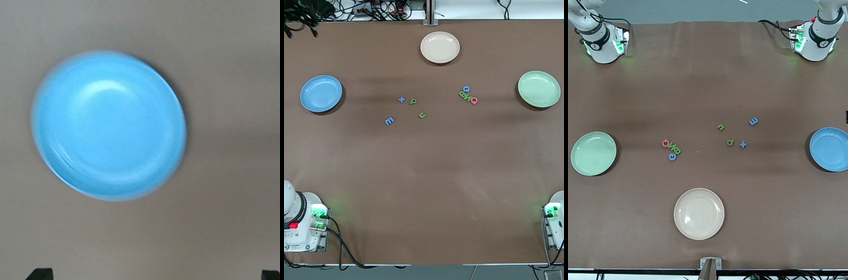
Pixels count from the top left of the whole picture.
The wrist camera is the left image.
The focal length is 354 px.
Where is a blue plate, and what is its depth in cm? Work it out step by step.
Pixel: (108, 126)
Endpoints: (53, 70), (165, 181)
Size in the image = sqrt((165 - 53)^2 + (181 - 70)^2) = 158 px
Real size: about 20.6 cm
Depth = focal length * real size / size in the image = 354 * 20.6 / 158 = 46.2 cm
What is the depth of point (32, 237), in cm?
54.9
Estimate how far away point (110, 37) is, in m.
0.454
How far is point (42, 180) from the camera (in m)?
0.517
